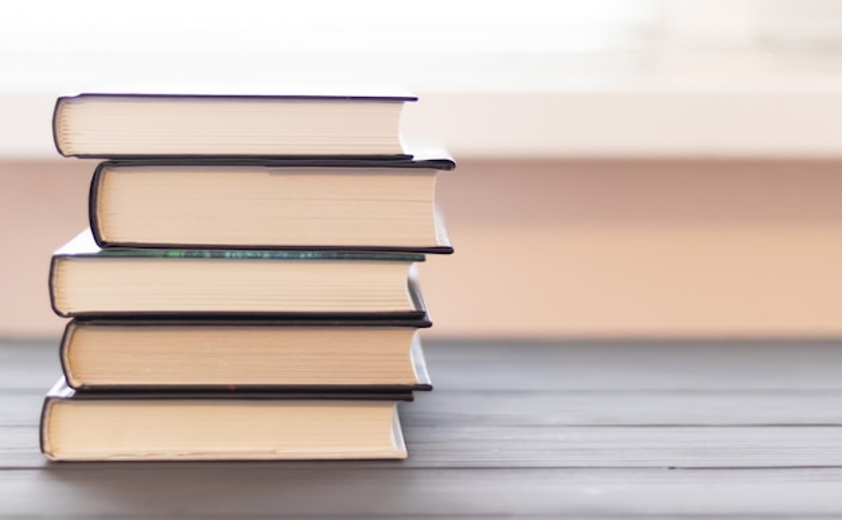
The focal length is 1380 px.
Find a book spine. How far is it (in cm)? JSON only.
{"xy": [96, 204], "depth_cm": 51.5}
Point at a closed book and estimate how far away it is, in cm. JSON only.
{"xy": [232, 281], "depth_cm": 51.9}
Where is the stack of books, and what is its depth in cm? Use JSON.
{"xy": [242, 278], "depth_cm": 51.9}
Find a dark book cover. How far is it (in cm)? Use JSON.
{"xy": [175, 254], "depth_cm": 51.7}
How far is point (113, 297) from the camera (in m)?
0.519
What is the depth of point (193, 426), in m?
0.526
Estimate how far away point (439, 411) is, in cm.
59.3
